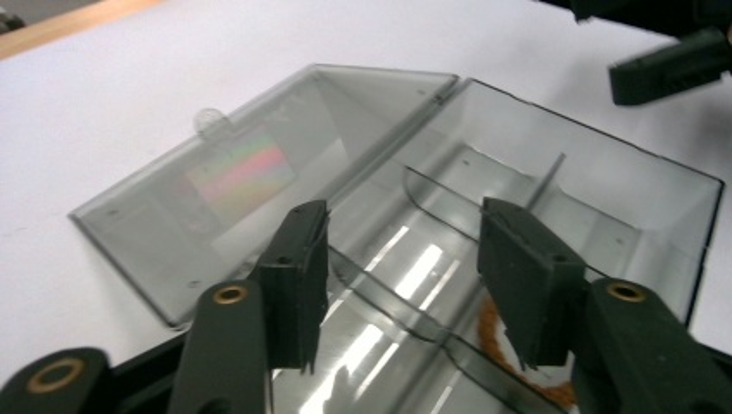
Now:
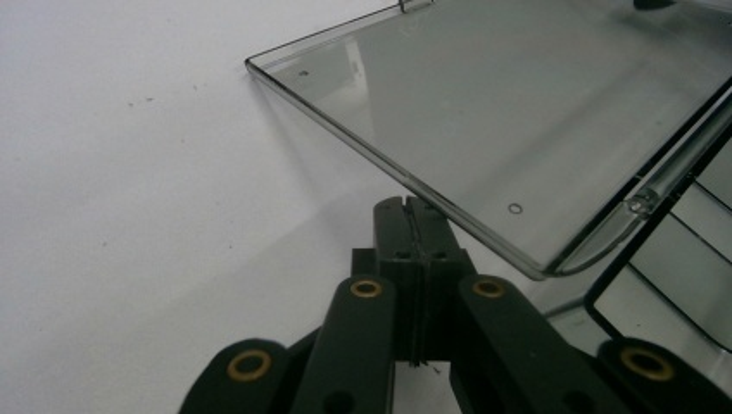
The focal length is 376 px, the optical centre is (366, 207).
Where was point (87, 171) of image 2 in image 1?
out of view
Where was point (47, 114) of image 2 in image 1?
out of view
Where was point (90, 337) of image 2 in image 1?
out of view
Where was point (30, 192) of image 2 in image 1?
out of view
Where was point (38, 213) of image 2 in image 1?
out of view
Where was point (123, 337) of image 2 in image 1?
out of view
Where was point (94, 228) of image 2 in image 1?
out of view
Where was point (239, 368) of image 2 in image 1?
on the gripper
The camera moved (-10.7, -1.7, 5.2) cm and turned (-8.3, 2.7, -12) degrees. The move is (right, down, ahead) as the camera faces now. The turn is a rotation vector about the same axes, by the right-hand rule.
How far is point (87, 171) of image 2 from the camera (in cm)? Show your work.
Match in image 1: out of view, so can't triangulate
Estimated depth ≈ 11.0 cm
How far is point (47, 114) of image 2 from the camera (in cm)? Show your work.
Match in image 1: out of view, so can't triangulate
Estimated depth ≈ 11.7 cm
